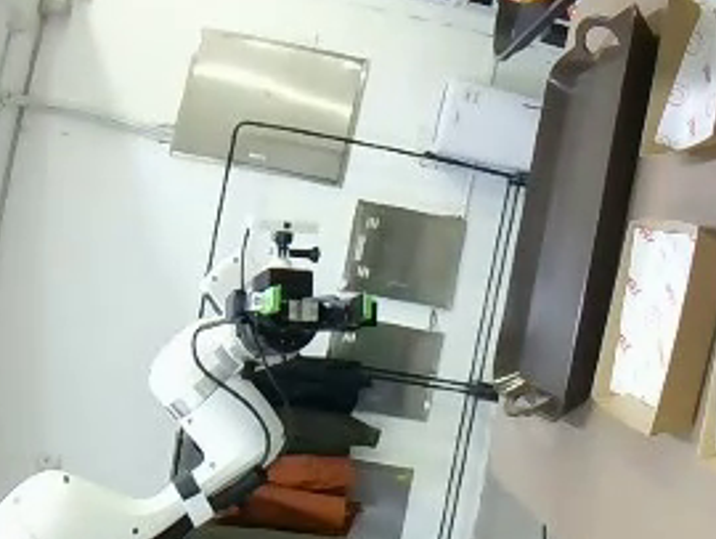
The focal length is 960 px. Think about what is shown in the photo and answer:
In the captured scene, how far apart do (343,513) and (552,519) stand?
3183 millimetres

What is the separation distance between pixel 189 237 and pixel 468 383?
4.812 feet

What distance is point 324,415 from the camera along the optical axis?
402.0 cm

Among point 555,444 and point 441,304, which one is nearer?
point 555,444

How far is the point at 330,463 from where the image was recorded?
399.0cm

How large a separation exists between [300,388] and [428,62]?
5.532 feet

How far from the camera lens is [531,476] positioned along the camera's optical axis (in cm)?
94.9

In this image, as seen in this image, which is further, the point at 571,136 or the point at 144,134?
the point at 144,134

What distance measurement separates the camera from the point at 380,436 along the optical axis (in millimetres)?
4251

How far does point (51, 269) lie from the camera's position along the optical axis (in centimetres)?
444.5

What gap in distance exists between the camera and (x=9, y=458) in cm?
435.1

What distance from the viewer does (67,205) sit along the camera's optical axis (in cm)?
447.9

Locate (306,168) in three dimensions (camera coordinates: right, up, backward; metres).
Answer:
(-0.248, 0.480, -4.540)

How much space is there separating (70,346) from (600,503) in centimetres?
397.8

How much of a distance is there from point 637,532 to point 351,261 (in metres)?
3.85

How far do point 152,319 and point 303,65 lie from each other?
4.589ft

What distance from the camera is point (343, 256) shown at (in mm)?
4497

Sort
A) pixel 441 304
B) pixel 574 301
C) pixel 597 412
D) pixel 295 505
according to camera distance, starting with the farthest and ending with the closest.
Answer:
pixel 441 304 > pixel 295 505 > pixel 574 301 > pixel 597 412

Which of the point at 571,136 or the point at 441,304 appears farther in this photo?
the point at 441,304

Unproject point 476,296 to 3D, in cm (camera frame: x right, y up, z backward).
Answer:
(55.1, -12.0, -449.0)

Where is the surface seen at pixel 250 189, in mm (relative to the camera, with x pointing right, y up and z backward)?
(-507, 381, -4515)

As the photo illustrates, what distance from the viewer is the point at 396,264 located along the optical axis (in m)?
4.50

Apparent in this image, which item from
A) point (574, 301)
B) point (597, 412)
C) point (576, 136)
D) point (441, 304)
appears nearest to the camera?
point (597, 412)
